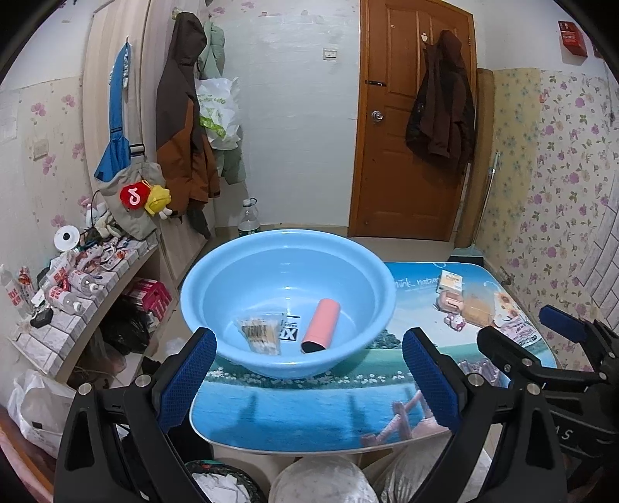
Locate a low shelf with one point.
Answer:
(77,294)

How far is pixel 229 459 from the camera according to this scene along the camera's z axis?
1.775 ft

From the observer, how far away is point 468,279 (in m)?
0.44

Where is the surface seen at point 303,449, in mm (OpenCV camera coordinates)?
(-6, 189, 186)

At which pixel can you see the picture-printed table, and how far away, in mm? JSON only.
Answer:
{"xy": [310, 418], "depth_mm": 218}

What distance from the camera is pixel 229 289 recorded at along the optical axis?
0.34 metres

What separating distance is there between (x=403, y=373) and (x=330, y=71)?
5.147 feet

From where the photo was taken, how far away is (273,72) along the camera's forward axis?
110.8 cm

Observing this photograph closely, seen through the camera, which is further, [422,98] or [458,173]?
[458,173]

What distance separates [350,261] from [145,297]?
36.15 inches

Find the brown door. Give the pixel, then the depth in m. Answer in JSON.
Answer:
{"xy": [387, 154], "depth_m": 1.420}

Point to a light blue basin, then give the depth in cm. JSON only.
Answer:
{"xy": [288, 248], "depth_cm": 38.2}

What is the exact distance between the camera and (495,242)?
1267 mm

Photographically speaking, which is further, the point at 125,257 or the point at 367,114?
the point at 367,114

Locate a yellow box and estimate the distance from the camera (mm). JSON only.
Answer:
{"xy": [450, 281], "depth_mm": 398}

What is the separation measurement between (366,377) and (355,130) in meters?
1.48

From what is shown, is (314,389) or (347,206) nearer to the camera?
(314,389)

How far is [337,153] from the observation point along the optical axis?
1.43 meters

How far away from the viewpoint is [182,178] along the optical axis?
34.04 inches

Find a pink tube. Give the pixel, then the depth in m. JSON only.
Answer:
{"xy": [321, 325], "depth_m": 0.295}

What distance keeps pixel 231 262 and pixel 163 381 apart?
0.29 m

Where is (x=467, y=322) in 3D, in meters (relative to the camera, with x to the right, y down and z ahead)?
(0.272, 0.102, 0.332)

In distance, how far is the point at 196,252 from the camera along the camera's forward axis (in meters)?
1.34
